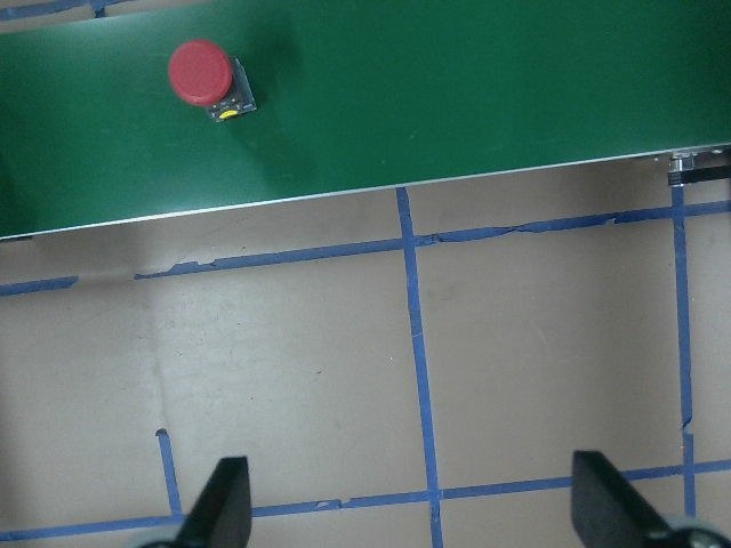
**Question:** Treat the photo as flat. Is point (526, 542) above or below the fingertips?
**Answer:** below

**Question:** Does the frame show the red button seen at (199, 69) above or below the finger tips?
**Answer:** above

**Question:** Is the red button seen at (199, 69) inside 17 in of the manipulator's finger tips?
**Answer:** yes

